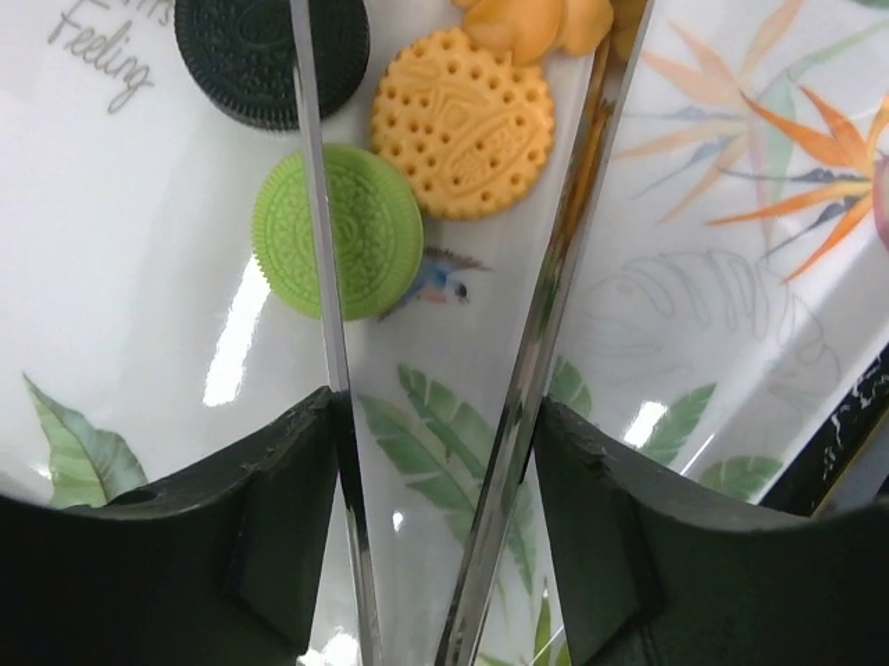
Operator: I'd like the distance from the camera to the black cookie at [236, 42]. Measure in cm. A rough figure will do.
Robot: 13
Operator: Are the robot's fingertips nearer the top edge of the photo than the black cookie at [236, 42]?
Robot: no
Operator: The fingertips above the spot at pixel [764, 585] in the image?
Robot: yes
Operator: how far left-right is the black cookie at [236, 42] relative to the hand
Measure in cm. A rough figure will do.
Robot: 5 left
